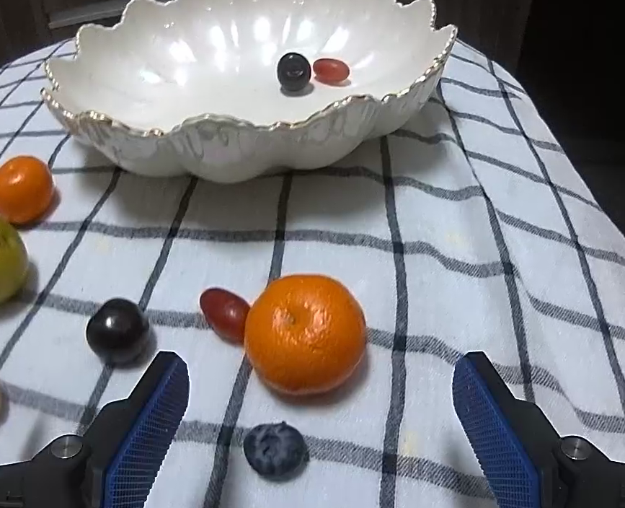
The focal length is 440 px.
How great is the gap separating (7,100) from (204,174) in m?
0.30

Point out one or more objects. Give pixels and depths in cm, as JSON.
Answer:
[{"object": "bowl", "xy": [200, 143], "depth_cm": 18.9}, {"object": "mandarin", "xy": [306, 334], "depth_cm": 15.3}, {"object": "blueberry", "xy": [275, 451], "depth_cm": 14.2}]

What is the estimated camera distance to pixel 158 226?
23.7cm

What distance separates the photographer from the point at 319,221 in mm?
235

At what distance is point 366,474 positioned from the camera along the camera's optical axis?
0.15 meters

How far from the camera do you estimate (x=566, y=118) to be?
0.64 metres

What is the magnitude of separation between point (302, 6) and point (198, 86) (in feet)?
0.41

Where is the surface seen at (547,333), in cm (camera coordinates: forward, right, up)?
(17.6, 10.4, -3.6)

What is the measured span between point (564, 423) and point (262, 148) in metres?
0.17

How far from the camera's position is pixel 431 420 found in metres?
0.16

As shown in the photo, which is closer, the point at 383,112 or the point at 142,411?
the point at 142,411

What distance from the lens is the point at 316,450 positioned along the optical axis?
0.506 feet

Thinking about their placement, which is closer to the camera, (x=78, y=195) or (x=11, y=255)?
(x=11, y=255)

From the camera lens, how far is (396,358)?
17.9 centimetres

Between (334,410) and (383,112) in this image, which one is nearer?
(334,410)

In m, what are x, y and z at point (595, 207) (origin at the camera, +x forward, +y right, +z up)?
(0.234, 0.175, 0.027)

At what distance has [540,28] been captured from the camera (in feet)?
2.19

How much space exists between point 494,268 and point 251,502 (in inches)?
5.78
